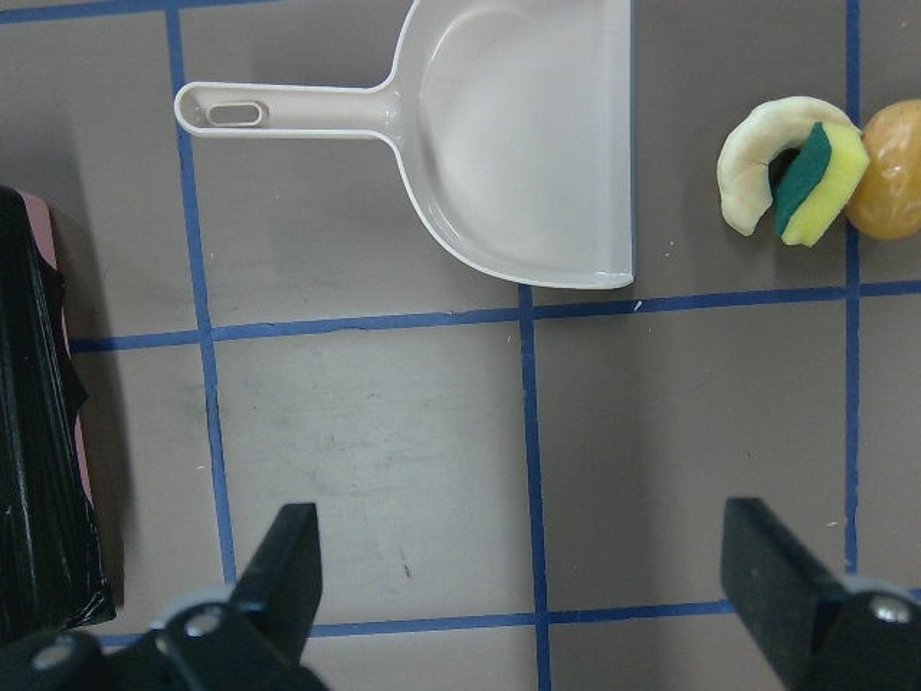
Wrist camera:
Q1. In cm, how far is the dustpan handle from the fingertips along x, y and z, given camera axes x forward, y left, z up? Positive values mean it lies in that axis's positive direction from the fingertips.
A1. [23.8, 16.5, 17.7]

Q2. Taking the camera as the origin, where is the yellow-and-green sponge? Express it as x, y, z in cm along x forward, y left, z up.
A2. [42.4, -22.0, 10.3]

